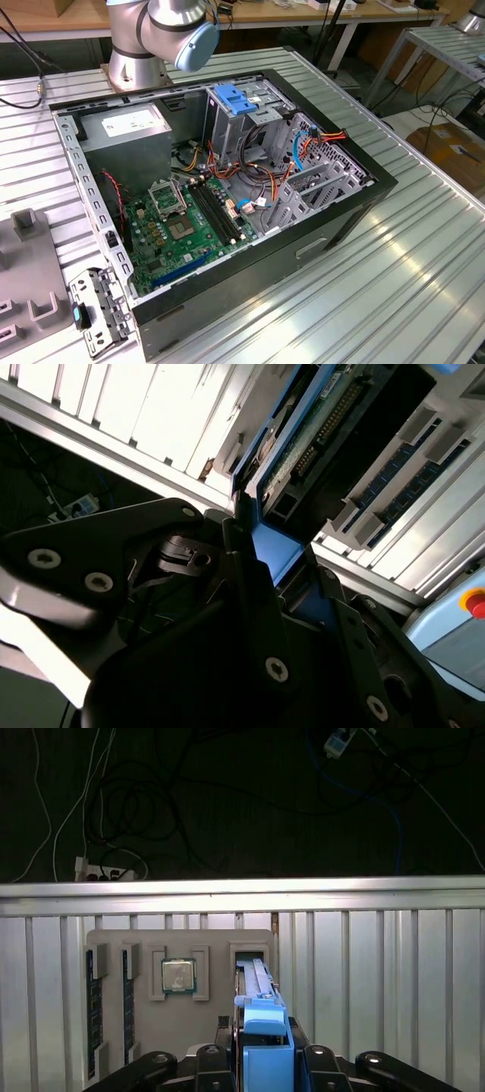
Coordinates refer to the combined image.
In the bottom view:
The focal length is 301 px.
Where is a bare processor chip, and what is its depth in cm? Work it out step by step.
Position in the image: (179, 977)
Endpoints: (161, 975), (195, 975)
Size in the image = 195 − 161 = 34 px
Actual size ≈ 3.6 cm
Distance = focal length × actual size / size in the image = 301 × 3.6 / 34 = 31.9 cm
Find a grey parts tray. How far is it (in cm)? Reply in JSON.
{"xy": [215, 948], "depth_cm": 33.0}
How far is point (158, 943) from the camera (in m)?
0.327
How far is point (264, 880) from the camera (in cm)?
33.7
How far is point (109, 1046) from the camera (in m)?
0.329
